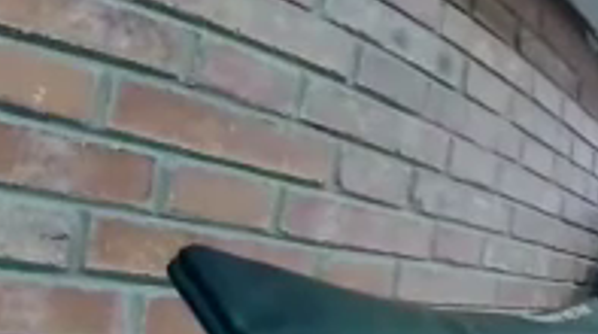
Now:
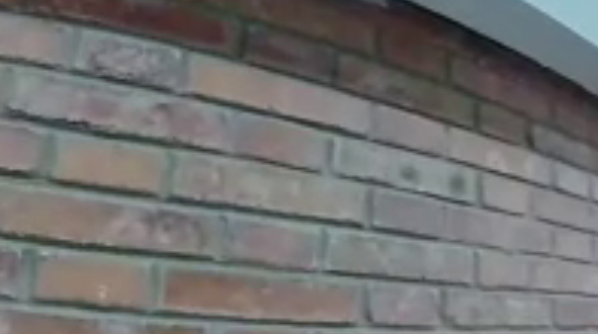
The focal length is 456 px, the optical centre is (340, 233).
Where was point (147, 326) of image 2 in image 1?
[88, 145]
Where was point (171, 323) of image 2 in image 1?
[117, 146]
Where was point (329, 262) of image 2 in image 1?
[305, 111]
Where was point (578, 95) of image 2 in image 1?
[566, 14]
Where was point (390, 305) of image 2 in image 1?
[361, 173]
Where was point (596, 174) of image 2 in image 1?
[569, 96]
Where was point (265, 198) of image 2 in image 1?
[245, 23]
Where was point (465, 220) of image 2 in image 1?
[447, 103]
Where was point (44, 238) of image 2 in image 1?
out of view
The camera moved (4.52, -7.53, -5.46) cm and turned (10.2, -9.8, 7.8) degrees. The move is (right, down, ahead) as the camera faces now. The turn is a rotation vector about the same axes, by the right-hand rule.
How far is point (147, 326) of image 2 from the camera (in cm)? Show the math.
In image 1: (88, 145)
Lens distortion: too large to triangulate
Estimated depth: about 42.9 cm
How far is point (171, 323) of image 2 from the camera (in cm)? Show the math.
In image 1: (117, 146)
Lens distortion: too large to triangulate
Estimated depth: about 44.0 cm
